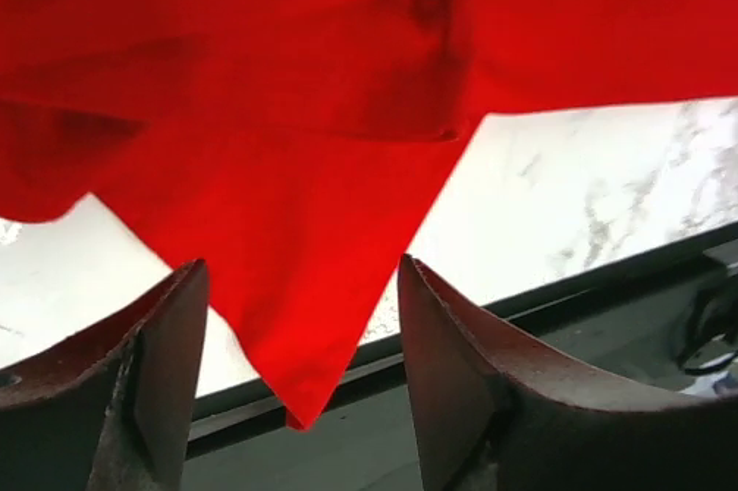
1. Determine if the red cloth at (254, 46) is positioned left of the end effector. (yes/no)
Yes.
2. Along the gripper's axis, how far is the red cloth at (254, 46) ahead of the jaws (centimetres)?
6.3 centimeters.
